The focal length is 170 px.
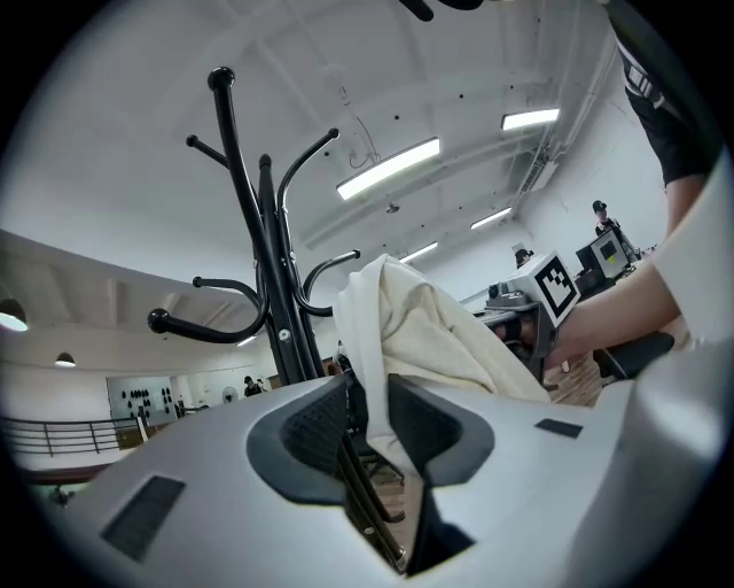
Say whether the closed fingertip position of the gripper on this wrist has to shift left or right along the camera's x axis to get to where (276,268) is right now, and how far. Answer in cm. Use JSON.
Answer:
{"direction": "left", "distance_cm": 11.2}

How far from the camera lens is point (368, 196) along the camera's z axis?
271.9 cm

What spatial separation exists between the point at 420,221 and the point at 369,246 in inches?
52.82

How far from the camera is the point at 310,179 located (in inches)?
84.41

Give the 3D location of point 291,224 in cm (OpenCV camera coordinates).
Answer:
(-129.9, -118.4, 272.7)

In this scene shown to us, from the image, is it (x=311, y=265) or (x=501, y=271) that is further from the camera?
(x=501, y=271)

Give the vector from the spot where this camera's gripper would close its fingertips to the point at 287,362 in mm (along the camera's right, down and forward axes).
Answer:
(-91, 18, 53)

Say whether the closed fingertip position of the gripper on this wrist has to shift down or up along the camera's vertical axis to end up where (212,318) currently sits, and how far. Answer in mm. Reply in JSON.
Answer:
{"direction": "down", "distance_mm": 679}

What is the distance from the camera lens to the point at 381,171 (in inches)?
61.13

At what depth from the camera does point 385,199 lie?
275.8 centimetres

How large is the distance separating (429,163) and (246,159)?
2693 mm

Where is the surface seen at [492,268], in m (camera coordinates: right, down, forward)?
(3.624, -0.724, 4.346)

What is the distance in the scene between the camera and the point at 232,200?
1750mm

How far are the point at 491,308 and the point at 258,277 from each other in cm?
29.3

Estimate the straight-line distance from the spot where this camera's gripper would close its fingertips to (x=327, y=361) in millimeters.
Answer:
5973

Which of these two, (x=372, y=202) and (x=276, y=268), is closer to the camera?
(x=276, y=268)

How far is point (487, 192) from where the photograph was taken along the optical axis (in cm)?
336.9

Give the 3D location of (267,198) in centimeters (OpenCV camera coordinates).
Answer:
(-16.4, -15.7, 24.2)

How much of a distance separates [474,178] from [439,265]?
2.526 metres

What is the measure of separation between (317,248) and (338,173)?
163.8cm

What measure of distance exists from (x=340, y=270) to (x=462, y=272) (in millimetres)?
3479

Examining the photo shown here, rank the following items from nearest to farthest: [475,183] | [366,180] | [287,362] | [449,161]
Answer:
[287,362] < [366,180] < [449,161] < [475,183]

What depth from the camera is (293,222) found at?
2688 millimetres

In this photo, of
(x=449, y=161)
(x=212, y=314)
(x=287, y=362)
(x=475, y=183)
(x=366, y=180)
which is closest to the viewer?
(x=287, y=362)

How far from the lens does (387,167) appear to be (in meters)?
1.522

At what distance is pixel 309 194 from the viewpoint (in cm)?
235.7

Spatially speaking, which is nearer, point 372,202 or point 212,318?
point 372,202
